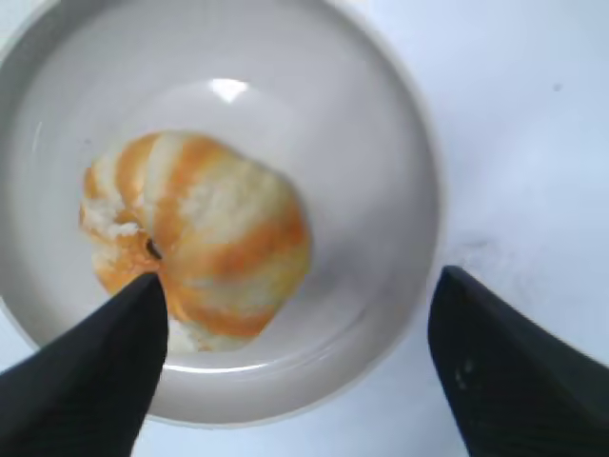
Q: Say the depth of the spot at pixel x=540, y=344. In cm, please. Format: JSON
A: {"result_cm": 8.3}
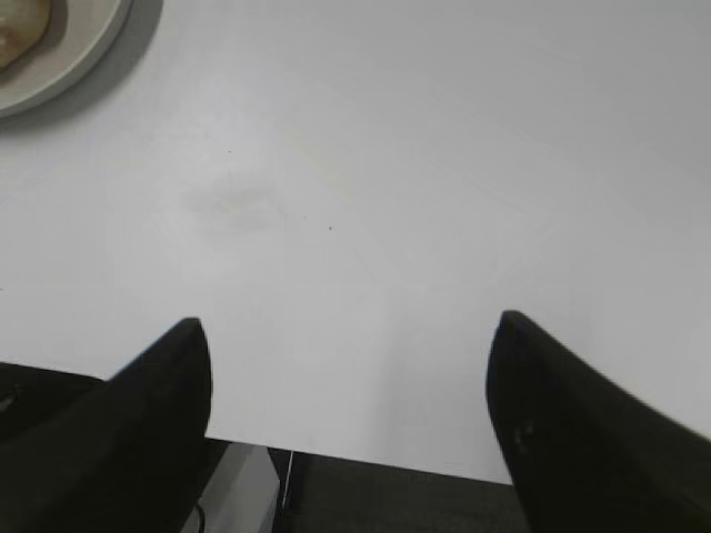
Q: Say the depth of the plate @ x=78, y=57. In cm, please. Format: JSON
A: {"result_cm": 30.2}
